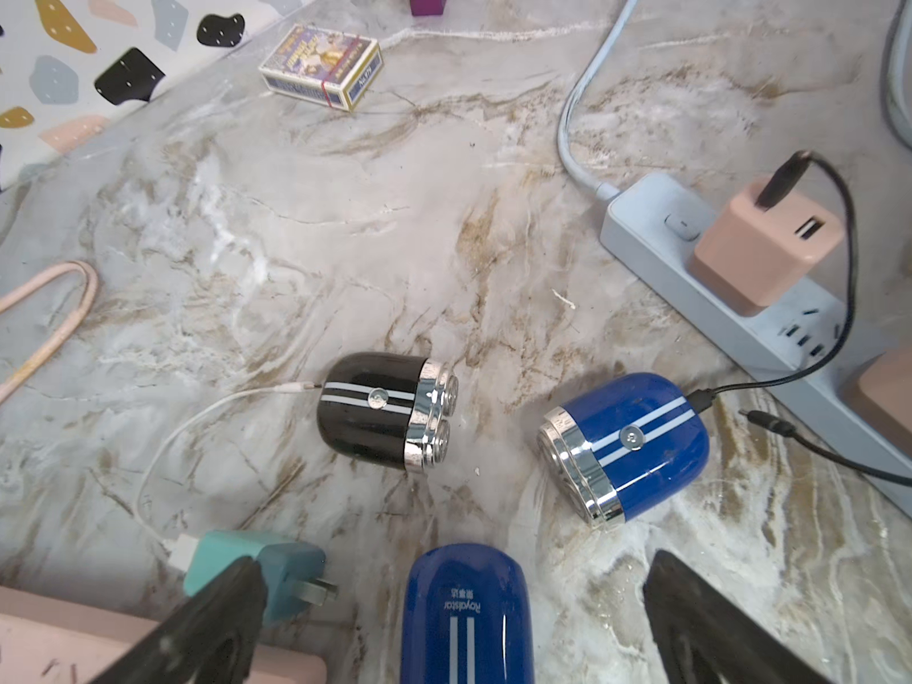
Prompt: After a horizontal flip of this frame, like a selfie preview, where would the white strip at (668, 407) appear: right or left?
[A] right
[B] left
Response: [B] left

Prompt: Should I tell a person facing the camera to turn to their left from the black shaver at (387, 402) to find the white strip?
[A] no
[B] yes
Response: [B] yes

Prompt: Before grasping, the arm should get the blue shaver at (622, 440) into the image centre. Should the camera yaw right or left?
[A] left
[B] right
Response: [B] right

Prompt: Would pulling the blue shaver at (622, 440) to the right bring it closer to the centre of the photo?
[A] no
[B] yes
Response: [A] no

